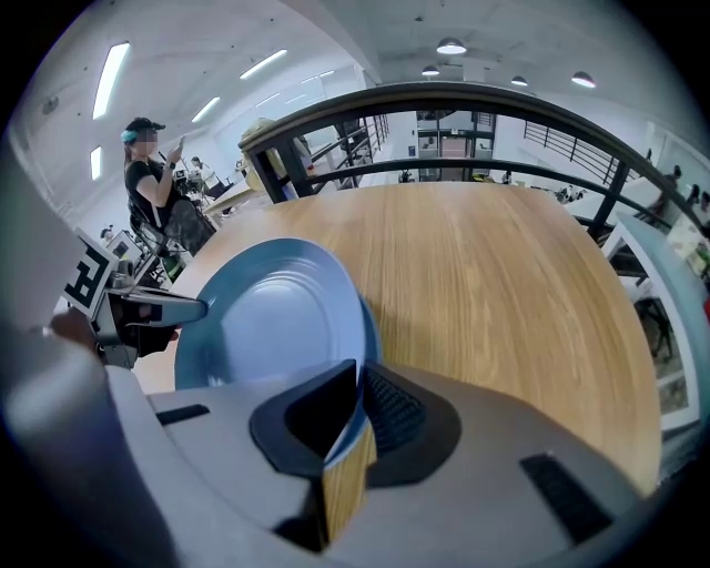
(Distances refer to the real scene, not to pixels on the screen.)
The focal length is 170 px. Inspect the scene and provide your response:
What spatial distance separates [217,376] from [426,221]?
392 millimetres

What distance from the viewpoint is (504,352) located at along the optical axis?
0.447ft

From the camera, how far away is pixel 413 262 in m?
0.237

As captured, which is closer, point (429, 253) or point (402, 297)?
point (402, 297)

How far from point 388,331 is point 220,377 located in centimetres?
20.5

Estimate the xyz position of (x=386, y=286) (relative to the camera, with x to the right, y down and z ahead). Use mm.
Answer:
(34, 11, 221)

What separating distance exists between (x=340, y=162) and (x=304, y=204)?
132.5cm

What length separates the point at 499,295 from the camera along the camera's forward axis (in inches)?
6.88

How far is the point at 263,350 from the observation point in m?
0.146

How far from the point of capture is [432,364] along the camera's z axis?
151 millimetres

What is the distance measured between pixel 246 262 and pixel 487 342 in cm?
29.3

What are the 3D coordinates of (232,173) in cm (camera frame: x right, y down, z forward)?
(-409.6, -334.5, 399.6)

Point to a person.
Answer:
(150,183)

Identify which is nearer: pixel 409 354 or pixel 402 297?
pixel 409 354

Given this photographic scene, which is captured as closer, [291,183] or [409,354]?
[409,354]

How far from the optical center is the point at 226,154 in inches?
141.52

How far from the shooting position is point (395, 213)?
325 millimetres

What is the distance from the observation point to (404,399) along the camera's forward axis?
6.4 cm
